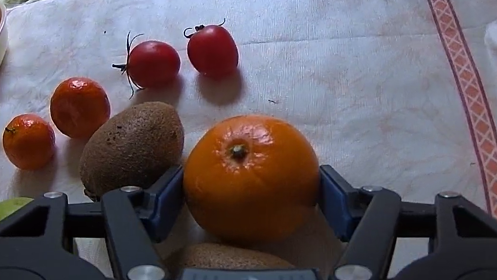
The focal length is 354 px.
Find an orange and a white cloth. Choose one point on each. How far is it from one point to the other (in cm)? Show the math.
Orange: at (251, 177), depth ≈ 11.3 cm
White cloth: at (338, 44), depth ≈ 22.2 cm
Gap in the image plane ≈ 8.1 cm
Depth gap = 22.2 - 11.3 = 10.9 cm
Total distance = √(gap in the image plane² + depth gap²) = √(8.1² + 10.9²) = 13.6 cm
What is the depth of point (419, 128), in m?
0.173
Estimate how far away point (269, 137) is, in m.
0.122
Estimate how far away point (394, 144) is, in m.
0.170
